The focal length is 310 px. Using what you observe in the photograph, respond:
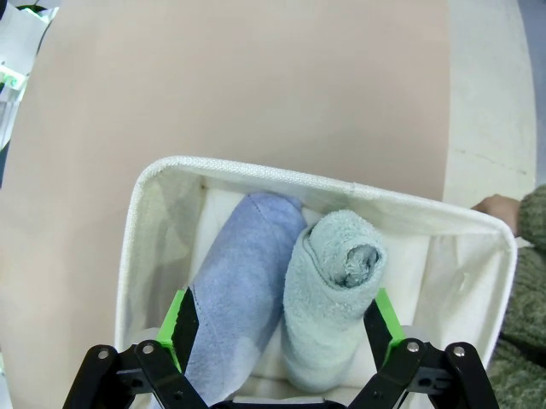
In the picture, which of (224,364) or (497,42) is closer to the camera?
(224,364)

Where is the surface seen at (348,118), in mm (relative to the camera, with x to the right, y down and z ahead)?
(83, -103, 325)

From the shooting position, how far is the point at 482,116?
3.890ft

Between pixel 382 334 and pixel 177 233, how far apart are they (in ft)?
0.685

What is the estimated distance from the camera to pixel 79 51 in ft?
1.099

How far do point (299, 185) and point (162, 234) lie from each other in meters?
0.118

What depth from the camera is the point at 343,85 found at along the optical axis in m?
0.326

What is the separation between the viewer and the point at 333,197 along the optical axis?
20.3 centimetres

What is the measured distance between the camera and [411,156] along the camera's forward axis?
1.059 ft

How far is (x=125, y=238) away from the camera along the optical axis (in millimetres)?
187

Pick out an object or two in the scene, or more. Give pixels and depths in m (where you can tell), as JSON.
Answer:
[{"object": "lavender-blue cone", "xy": [243, 290], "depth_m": 0.219}, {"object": "pale grey-blue cone", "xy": [333, 282]}]

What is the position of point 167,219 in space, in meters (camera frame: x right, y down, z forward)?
(-0.085, 0.006, 0.240)

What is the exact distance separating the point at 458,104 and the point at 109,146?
1420mm

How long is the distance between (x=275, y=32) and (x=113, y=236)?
1.013 ft

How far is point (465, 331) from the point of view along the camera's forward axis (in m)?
0.216

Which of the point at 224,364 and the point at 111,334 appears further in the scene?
the point at 111,334

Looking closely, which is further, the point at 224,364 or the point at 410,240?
the point at 410,240

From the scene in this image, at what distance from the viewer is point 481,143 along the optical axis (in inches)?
46.59
